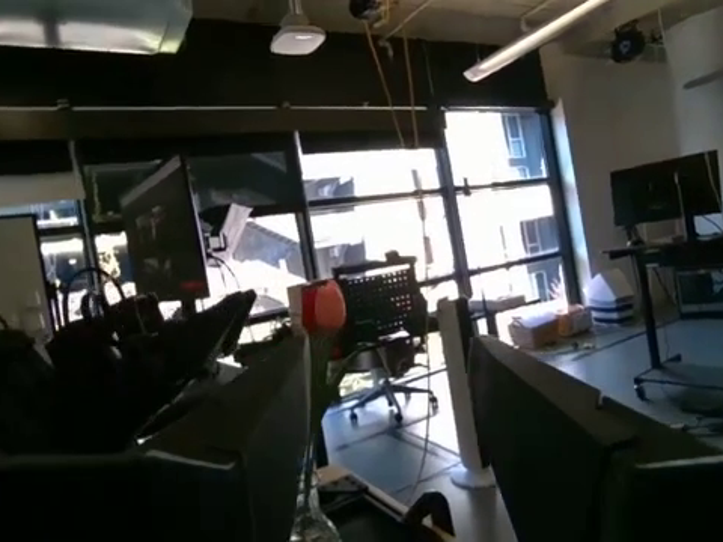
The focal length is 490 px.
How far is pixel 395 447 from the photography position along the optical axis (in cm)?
307.5

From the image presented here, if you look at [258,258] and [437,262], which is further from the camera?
[437,262]

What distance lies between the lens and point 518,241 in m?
5.092

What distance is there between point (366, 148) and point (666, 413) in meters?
2.974

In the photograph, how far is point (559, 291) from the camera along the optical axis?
17.543 ft

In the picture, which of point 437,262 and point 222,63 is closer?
point 222,63

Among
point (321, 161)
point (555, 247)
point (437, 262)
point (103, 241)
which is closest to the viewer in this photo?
point (103, 241)

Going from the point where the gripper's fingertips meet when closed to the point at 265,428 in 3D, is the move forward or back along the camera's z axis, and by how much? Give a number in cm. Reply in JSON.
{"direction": "back", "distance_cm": 4.3}

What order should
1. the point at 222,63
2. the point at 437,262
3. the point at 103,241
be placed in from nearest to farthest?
the point at 103,241 < the point at 222,63 < the point at 437,262

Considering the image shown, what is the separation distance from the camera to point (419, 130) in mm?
4583

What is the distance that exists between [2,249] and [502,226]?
4159 mm

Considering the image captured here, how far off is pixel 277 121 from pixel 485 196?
2.216 meters

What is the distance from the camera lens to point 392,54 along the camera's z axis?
4.476 m

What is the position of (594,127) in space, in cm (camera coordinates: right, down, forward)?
(244.2, -151.1, 514.7)

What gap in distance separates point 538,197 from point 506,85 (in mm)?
1227

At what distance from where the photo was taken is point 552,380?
0.082 metres

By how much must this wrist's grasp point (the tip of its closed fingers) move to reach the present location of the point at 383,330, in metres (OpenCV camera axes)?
(0.104, 0.289, 2.437)

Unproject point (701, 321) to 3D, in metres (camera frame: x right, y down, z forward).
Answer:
(3.011, 0.447, 4.344)

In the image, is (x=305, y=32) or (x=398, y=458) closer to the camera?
(x=305, y=32)

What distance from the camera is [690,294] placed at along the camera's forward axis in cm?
441.7

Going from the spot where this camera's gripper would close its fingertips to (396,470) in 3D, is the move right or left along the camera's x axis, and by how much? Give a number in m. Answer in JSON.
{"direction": "right", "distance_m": 0.192}

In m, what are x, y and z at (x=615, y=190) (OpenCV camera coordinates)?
(1.710, -0.543, 3.308)

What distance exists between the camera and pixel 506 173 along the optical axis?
5070 mm

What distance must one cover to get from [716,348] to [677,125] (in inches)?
101.43

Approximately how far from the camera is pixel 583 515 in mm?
65

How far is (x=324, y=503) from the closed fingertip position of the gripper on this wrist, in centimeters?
69.8

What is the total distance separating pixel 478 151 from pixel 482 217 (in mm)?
667
